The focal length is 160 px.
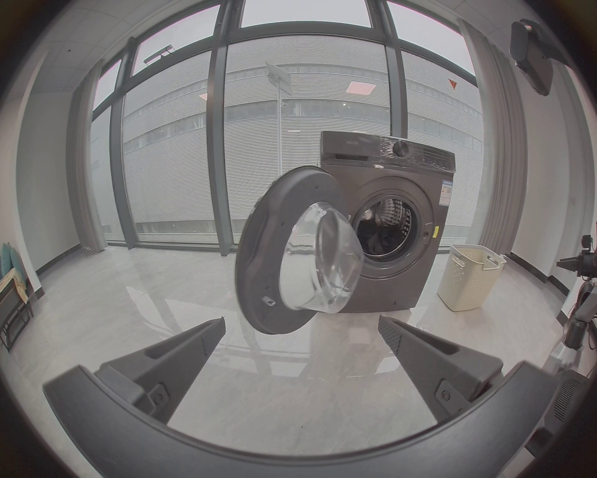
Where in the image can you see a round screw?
(160, 397)

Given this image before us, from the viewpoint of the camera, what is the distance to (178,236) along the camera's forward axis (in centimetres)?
151.9

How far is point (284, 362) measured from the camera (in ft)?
1.809

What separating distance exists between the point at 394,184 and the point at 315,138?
2.824 ft

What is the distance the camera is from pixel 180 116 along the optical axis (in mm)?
1039

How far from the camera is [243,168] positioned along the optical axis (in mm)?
1255

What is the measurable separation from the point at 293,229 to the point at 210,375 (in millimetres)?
667

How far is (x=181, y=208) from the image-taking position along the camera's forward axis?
1390 mm

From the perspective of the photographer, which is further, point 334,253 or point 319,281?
point 334,253

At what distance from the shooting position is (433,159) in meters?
0.471

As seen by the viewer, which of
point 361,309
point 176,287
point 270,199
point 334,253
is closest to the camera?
point 270,199

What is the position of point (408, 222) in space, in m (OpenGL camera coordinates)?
(0.505, 0.073, -0.649)

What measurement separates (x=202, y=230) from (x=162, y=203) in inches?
21.89

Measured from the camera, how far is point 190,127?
3.564ft

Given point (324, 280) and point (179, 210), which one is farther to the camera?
point (179, 210)

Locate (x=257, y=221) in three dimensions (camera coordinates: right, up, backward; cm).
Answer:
(-6.8, 2.8, -26.5)

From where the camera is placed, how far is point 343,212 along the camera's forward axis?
0.495m

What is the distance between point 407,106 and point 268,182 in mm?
1312
